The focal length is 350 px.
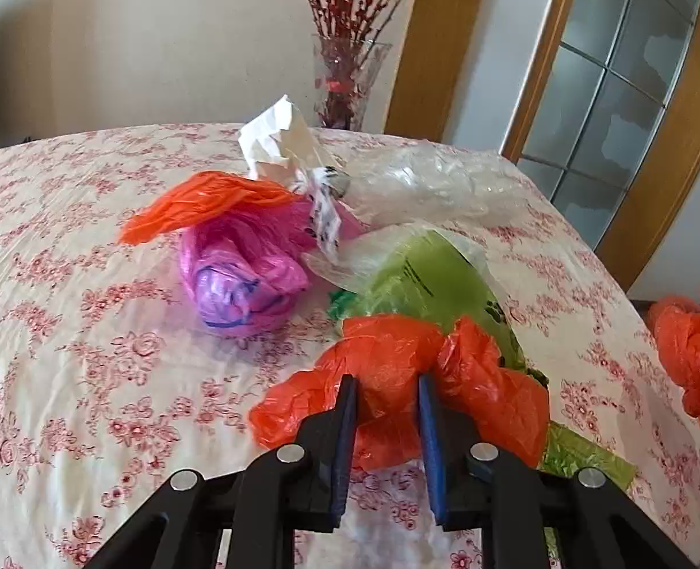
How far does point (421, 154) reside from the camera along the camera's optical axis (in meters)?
0.255

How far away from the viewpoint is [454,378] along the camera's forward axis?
117 millimetres

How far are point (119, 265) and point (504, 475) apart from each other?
263 mm

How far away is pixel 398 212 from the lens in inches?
9.79

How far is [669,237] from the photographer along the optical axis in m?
1.188

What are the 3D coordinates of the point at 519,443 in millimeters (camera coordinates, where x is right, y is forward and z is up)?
(57, 103, -55)

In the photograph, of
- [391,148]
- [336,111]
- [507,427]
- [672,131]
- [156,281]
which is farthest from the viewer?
[672,131]

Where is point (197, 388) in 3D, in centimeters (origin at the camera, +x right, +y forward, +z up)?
(-7.9, 16.5, -5.2)

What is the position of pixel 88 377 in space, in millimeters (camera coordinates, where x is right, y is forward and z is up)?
(-148, 153, -49)

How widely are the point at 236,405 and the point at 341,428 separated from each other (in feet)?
0.310

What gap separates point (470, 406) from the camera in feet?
0.364

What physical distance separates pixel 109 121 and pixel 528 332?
1.117m

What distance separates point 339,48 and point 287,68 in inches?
14.20

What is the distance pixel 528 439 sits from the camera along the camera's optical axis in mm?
104

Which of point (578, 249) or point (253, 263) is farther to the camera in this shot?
point (578, 249)

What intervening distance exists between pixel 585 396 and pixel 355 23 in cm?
57.5

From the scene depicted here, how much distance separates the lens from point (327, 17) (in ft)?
1.420

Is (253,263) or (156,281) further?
(156,281)

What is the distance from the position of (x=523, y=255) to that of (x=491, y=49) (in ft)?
2.474

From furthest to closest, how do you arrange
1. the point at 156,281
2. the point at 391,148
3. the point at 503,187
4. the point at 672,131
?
the point at 672,131 → the point at 391,148 → the point at 503,187 → the point at 156,281

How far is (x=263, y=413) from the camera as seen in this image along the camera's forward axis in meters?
0.132

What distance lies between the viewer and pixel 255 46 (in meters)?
0.712

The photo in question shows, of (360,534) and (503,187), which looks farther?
(503,187)
